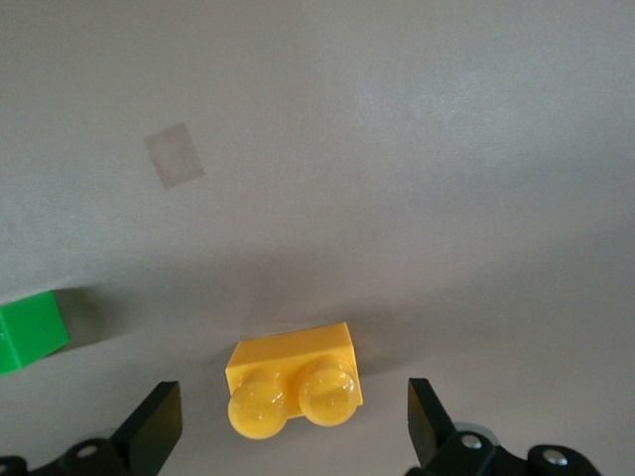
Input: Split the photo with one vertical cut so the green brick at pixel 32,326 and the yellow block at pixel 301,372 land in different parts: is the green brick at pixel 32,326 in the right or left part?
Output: Left.
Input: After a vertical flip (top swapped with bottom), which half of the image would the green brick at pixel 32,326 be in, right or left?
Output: Left.
